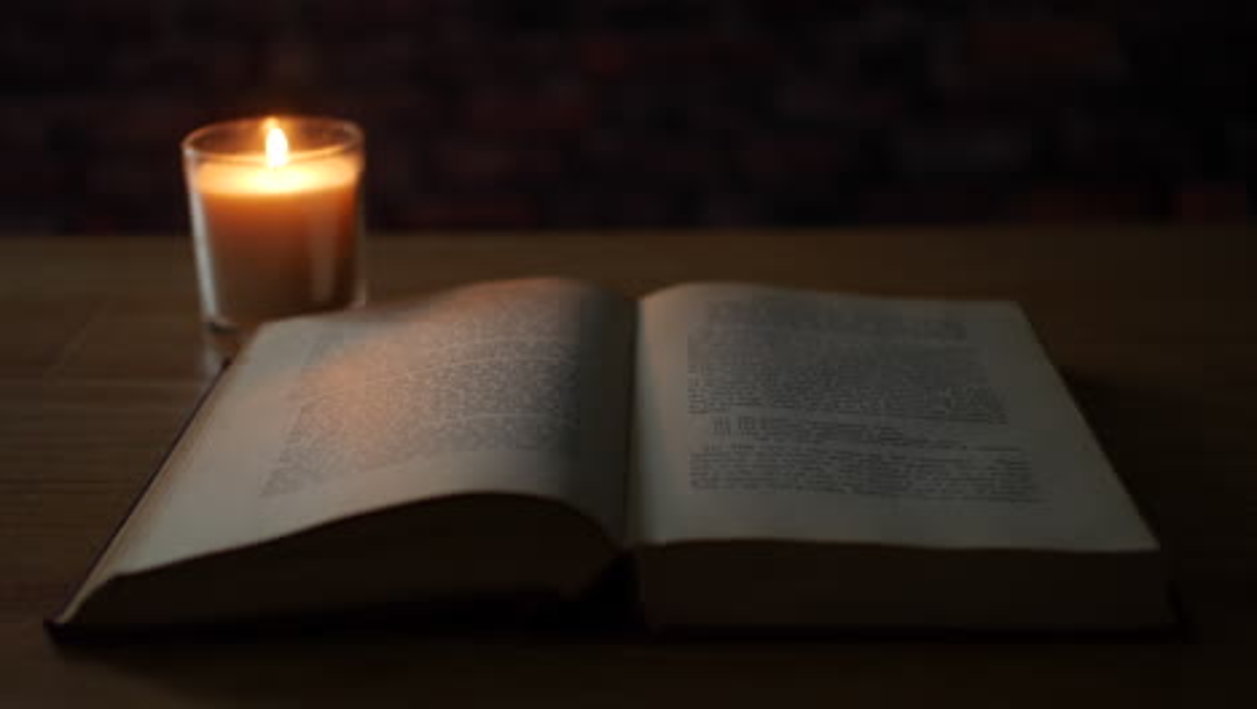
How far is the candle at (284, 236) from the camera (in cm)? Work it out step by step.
Edges: (226, 121), (226, 358)
Physical span ≈ 15.5 cm
Span in pixels = 358 − 121 = 237 px
Focal length ≈ 1360 px
Depth = focal length × physical span / span in pixels = 1360 × 15.5 / 237 = 88.9 cm
